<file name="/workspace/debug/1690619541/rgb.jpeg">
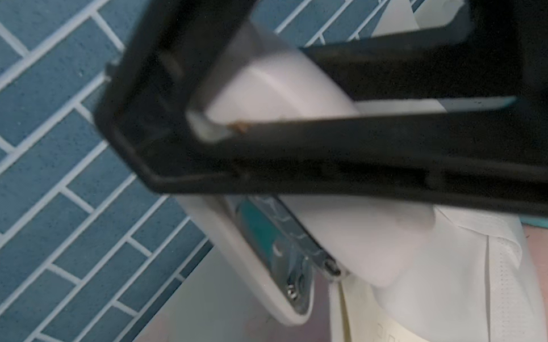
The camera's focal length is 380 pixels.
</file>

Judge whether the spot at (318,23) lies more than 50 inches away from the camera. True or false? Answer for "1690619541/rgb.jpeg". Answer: false
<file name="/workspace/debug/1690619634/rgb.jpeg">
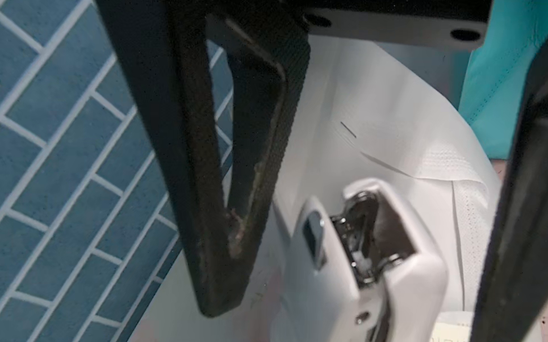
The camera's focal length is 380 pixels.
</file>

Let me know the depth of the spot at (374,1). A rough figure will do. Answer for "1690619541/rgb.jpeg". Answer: 24 inches
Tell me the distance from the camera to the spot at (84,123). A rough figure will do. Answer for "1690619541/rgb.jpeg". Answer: 16 inches
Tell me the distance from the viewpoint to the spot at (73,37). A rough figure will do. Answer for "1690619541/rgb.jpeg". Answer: 15 inches
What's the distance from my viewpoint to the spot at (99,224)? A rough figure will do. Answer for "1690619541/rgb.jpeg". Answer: 17 inches
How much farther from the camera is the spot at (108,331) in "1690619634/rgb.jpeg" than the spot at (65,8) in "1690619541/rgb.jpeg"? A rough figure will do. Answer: 4 inches
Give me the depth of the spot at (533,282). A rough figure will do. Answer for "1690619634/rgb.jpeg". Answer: 2 inches
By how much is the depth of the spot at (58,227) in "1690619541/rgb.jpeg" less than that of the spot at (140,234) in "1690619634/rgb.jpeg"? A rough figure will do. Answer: 3 inches
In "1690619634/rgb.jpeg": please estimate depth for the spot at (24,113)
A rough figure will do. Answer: 15 inches
